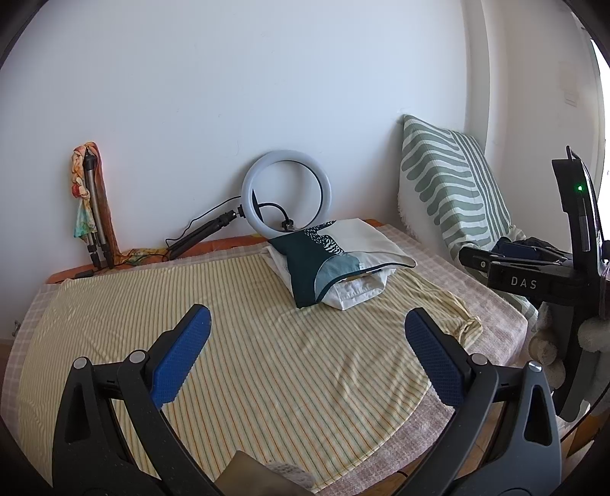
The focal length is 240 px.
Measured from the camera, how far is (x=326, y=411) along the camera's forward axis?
24.6 cm

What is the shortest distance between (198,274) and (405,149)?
78.3 cm

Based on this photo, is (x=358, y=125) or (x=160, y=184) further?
(x=358, y=125)

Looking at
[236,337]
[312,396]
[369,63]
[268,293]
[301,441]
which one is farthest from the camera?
[369,63]

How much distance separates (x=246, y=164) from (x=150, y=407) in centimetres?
61.8

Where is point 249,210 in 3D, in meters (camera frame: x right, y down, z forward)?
(-0.145, -0.089, 0.596)

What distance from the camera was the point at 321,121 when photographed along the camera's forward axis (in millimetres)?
623

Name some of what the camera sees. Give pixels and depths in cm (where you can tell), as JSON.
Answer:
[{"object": "yellow striped sheet", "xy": [236, 343], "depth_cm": 33.8}, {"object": "colourful cloth", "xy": [83, 219]}, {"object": "ring light", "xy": [286, 193]}]

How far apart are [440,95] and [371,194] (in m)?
0.596

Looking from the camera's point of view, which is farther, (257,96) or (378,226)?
(378,226)

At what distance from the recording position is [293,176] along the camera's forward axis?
0.656 m

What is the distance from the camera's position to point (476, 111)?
844 millimetres

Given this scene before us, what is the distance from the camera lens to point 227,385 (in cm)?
27.0

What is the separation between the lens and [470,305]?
0.410 m

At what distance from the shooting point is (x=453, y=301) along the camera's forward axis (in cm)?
41.5

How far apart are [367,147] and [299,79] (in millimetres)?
328

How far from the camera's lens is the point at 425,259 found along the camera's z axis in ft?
1.941

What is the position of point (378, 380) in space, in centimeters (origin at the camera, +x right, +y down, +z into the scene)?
(10.5, 19.5, 28.2)
